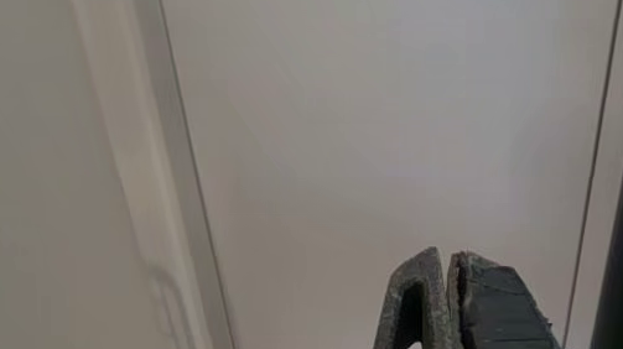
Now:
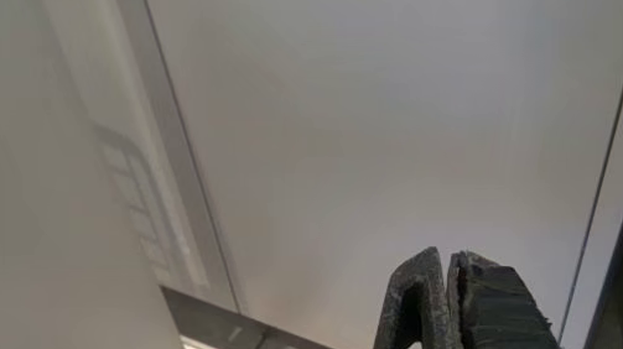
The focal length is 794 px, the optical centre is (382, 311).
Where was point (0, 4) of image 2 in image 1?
[75, 144]
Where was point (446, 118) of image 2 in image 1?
[439, 239]
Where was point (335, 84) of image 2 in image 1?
[345, 214]
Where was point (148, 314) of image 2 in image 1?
out of view
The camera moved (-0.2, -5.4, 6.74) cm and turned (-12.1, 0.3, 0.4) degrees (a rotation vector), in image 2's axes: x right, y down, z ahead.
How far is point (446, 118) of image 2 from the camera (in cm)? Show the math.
In image 1: (439, 239)
Lens distortion: small
Without the rotation = (439, 239) rotated by (12.1, -0.3, -0.4) degrees = (436, 64)
Disparity in y = 64 - 118 = -54 px
Pixels from centre = 64 - 311 = -247 px
Depth = (focal length * move down - pixels from centre * move ahead) / disparity = (794 * (-5.4) - (-247) * 6.74) / (-54) = (-4287.6 - (-1664.78)) / (-54) = -2622.82 / (-54) = 48.6 cm
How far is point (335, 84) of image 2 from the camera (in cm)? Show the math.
In image 1: (345, 214)
Lens distortion: small
Without the rotation = (345, 214) rotated by (12.1, -0.3, -0.4) degrees = (338, 37)
Disparity in y = 37 - 84 = -47 px
Pixels from centre = 37 - 311 = -274 px
Depth = (focal length * move down - pixels from centre * move ahead) / disparity = (794 * (-5.4) - (-274) * 6.74) / (-47) = (-4287.6 - (-1846.76)) / (-47) = -2440.84 / (-47) = 51.9 cm
